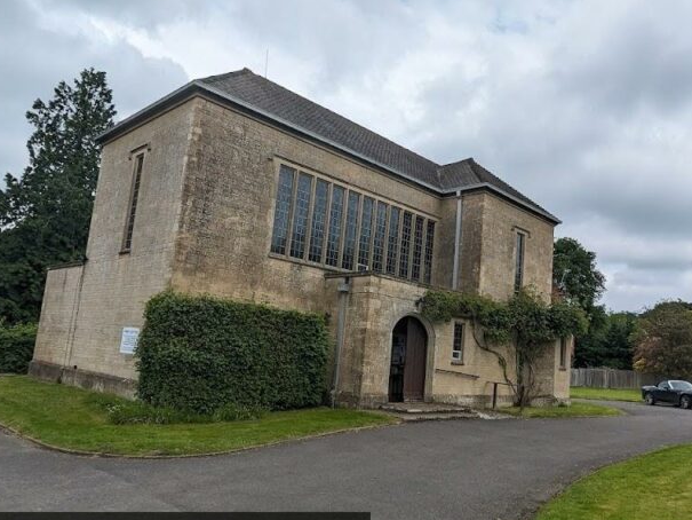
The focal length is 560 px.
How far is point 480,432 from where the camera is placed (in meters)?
14.4

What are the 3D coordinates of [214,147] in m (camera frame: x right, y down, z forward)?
(-3.86, -3.36, 17.47)

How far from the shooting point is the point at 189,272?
651 inches

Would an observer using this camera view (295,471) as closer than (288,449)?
Yes

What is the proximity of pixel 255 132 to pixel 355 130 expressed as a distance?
24.1 feet

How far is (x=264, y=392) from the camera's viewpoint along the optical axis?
1575 centimetres

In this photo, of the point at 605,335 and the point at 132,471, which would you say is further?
the point at 605,335

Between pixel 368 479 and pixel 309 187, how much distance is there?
12.7m

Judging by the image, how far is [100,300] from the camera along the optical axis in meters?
19.6

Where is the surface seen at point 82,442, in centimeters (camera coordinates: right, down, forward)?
(-488, 343, 1110)

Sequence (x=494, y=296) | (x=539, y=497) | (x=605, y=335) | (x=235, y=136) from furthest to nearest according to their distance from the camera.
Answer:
1. (x=605, y=335)
2. (x=494, y=296)
3. (x=235, y=136)
4. (x=539, y=497)

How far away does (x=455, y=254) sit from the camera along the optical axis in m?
23.1

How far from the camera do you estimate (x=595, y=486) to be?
856 cm

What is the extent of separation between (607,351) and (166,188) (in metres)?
44.1

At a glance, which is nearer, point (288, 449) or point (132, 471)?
point (132, 471)

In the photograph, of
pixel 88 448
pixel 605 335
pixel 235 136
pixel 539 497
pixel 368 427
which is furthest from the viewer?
pixel 605 335

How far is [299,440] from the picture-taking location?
12.0 metres

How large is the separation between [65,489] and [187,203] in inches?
387

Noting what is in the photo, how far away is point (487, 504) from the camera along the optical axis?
7.75 m

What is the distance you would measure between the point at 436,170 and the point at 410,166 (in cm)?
283

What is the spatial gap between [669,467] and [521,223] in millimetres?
15577

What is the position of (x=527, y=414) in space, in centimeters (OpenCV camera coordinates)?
(649, 547, 1935)

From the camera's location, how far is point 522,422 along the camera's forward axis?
17061mm
